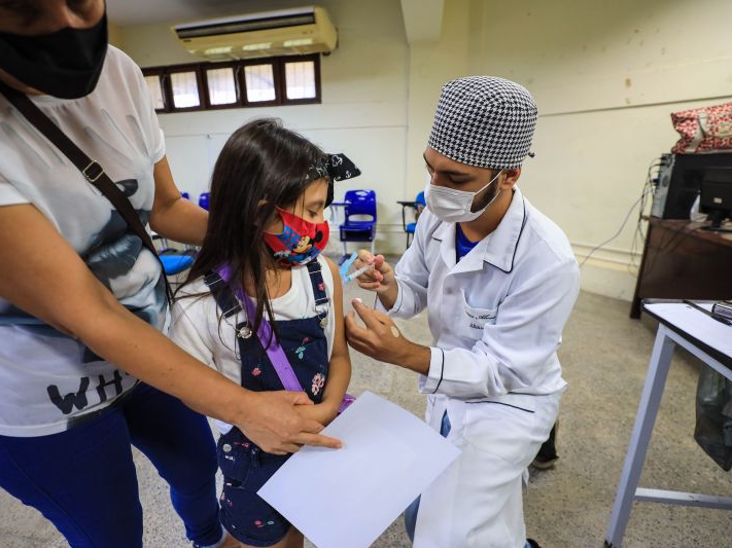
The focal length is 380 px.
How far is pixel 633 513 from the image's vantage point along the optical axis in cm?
155

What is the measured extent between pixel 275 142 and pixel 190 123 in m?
5.25

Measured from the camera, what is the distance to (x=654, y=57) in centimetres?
328

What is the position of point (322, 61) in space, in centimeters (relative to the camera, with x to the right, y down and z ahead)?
(-55, -265, 470)

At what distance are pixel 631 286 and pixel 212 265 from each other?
3.86 metres

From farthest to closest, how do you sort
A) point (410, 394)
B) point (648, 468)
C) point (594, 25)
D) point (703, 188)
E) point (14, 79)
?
point (594, 25) → point (703, 188) → point (410, 394) → point (648, 468) → point (14, 79)

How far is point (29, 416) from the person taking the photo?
62 cm

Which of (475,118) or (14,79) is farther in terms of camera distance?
(475,118)

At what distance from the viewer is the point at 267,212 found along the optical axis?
2.73 ft

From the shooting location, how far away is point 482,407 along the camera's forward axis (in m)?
1.18

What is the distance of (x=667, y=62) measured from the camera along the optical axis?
3235 millimetres

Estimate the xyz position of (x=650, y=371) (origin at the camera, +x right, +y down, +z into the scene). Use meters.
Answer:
(0.88, 0.31, 1.23)

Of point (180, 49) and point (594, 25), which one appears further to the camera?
point (180, 49)

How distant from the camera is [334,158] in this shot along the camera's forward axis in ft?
3.06

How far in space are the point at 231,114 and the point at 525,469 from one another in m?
5.32

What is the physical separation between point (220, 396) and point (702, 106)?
411 cm

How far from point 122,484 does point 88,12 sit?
85 cm

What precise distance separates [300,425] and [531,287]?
2.44 feet

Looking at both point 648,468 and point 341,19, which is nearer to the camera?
point 648,468

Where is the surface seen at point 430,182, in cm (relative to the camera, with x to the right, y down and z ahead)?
(20, -29, 120)

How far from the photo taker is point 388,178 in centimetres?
499

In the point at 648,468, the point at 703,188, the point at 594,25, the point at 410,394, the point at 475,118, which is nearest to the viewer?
the point at 475,118

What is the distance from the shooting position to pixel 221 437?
0.90 metres
